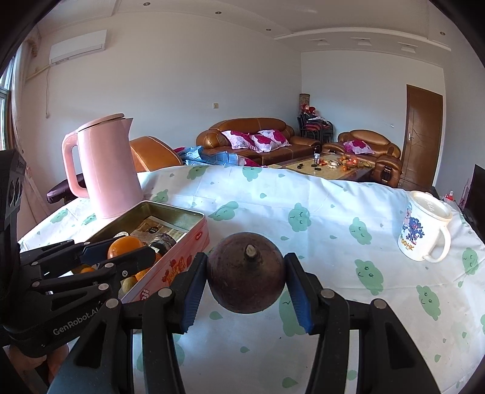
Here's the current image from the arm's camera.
Hit the pink kettle from its right side, as seen in the image: would it move toward the picture's middle?

no

In the OpenGL convention, where the camera looks down the negative z axis, which object has the more negative z value, the pink kettle or the dark fruit at pixel (245, 265)?

the pink kettle

Quick one: tapping the pink kettle to move it farther from the dark fruit at pixel (245, 265). right or left side, as seen in the image?

right

If someone wrongly assumed the pink kettle and the dark fruit at pixel (245, 265) were equally far from the camera, would they overestimate or underestimate how big the pink kettle is compared with the dark fruit at pixel (245, 265)?

underestimate

